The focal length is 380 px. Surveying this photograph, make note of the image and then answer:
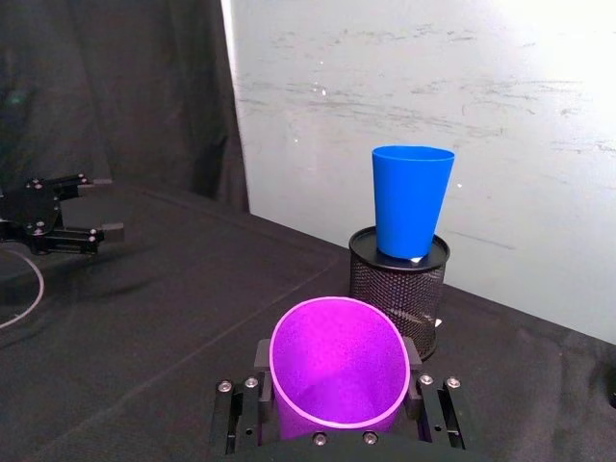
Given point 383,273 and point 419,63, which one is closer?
point 383,273

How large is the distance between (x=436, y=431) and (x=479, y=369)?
235 mm

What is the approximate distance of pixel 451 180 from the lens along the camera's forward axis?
685 millimetres

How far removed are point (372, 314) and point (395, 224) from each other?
0.491 ft

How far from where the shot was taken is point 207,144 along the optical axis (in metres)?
0.994

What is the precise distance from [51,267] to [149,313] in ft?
0.645

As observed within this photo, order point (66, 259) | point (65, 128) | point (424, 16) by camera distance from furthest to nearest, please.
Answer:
point (65, 128) → point (424, 16) → point (66, 259)

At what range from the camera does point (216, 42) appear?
930 millimetres

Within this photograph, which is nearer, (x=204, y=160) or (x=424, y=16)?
(x=424, y=16)

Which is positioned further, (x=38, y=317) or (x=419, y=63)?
(x=419, y=63)

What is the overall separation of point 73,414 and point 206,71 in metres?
0.847

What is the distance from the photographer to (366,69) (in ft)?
2.406

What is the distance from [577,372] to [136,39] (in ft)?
3.033

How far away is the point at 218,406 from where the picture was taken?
0.425 ft

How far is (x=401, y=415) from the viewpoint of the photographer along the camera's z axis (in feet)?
0.904

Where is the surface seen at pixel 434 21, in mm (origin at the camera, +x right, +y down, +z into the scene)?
(210, -347, 620)

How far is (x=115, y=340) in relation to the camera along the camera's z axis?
0.357 meters

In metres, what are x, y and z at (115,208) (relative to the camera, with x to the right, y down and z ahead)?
(-0.351, -0.043, 0.687)

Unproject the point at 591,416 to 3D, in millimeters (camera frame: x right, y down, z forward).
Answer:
(212, 138, 280)

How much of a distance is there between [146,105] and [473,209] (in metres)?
0.723

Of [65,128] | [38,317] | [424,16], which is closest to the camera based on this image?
[38,317]

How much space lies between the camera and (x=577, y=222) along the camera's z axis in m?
0.570

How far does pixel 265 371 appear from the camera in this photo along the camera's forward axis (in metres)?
0.145
